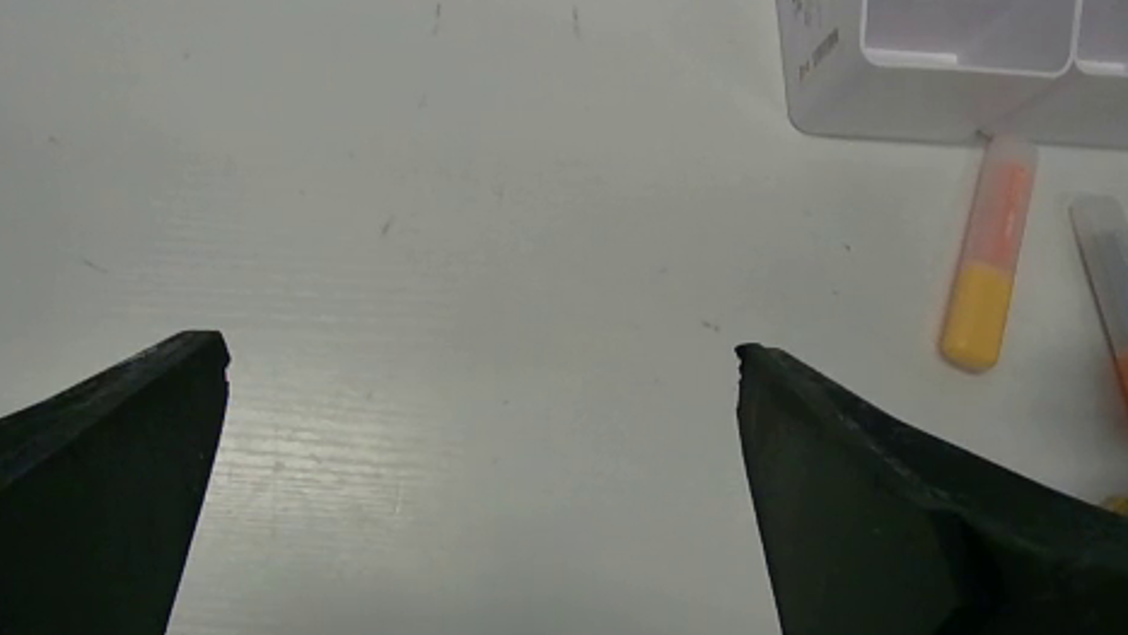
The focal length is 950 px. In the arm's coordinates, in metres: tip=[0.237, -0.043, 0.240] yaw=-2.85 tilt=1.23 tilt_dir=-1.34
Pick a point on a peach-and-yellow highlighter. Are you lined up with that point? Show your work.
Peach-and-yellow highlighter: pixel (993, 232)
Going straight down, the gripper lands at: (399, 494)
Error right in the image ≈ 0.257 m
Error up in the image ≈ 0.118 m
Image right, in the arm's axes = (cos(yaw), sin(yaw)) = (cos(-2.85), sin(-2.85)) = (-0.958, -0.287)
Image up, in the arm's axes = (-sin(yaw), cos(yaw)) = (0.287, -0.958)
Move = error right * image right + error up * image up = 0.257 * (-0.958, -0.287) + 0.118 * (0.287, -0.958) = (-0.212, -0.187) m
Goal = tip + move = (0.237, -0.043) + (-0.212, -0.187) = (0.025, -0.230) m
Distance to move = sqrt((-0.212)^2 + (-0.187)^2) = 0.283 m
Lined up (within 0.02 m)? 0.283 >= 0.02, so no
